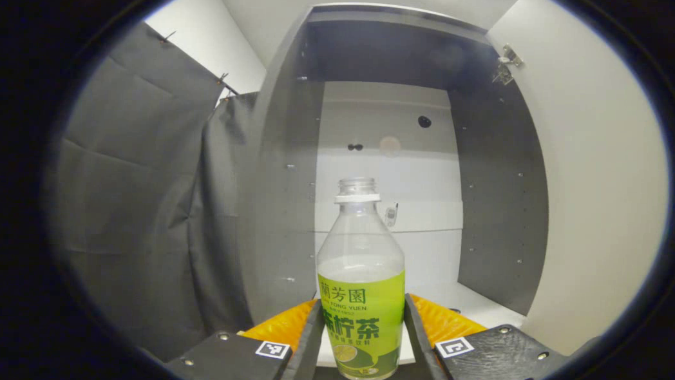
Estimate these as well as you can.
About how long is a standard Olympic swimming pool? An Olympic swimming pool is about 50 metres long.
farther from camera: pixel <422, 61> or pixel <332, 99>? It's pixel <332, 99>.
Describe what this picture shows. A gripper with orange and black jaws holds a clear, capless plastic bottle with a green label in front of an open cabinet with grey inner sides, with dark grey fabric hanging on the left.
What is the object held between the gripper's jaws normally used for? It is normally used for holding a drink.
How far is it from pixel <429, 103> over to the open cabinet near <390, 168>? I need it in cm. Around 27.4 centimeters.
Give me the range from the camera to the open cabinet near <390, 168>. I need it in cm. Roughly 49.7 centimeters.
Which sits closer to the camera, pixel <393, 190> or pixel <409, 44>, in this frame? Going with pixel <409, 44>.
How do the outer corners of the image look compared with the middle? Dark, with a rounded vignette
